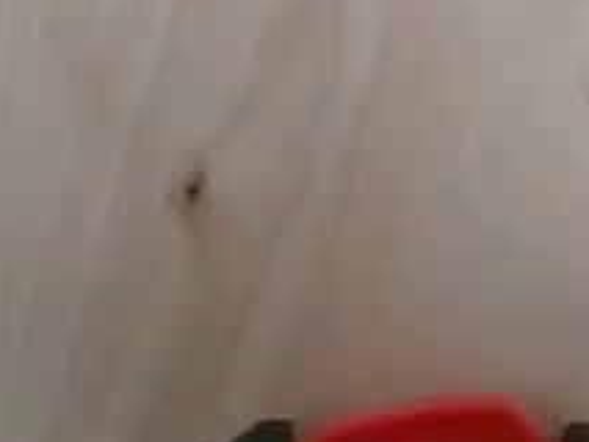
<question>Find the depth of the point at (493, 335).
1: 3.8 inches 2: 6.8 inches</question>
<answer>1: 3.8 inches</answer>
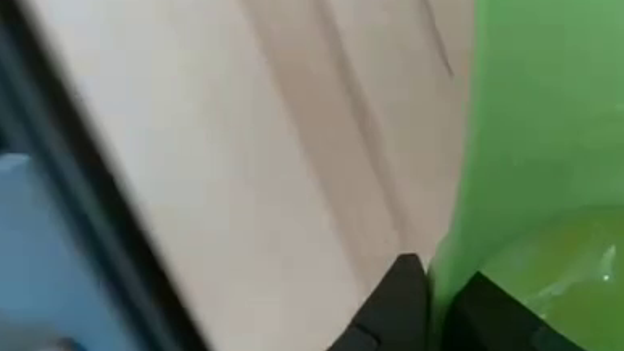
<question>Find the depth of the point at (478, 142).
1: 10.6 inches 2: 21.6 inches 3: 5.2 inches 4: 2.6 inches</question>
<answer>3: 5.2 inches</answer>
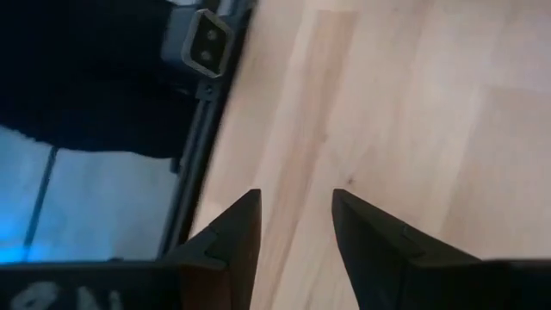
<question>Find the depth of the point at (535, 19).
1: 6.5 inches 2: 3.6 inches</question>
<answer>1: 6.5 inches</answer>
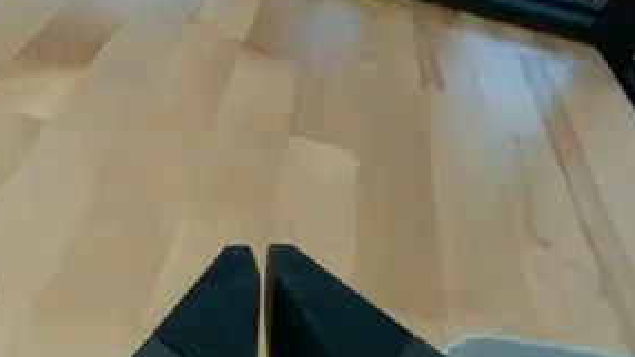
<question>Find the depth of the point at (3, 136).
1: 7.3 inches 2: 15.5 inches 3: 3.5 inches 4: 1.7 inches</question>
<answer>2: 15.5 inches</answer>
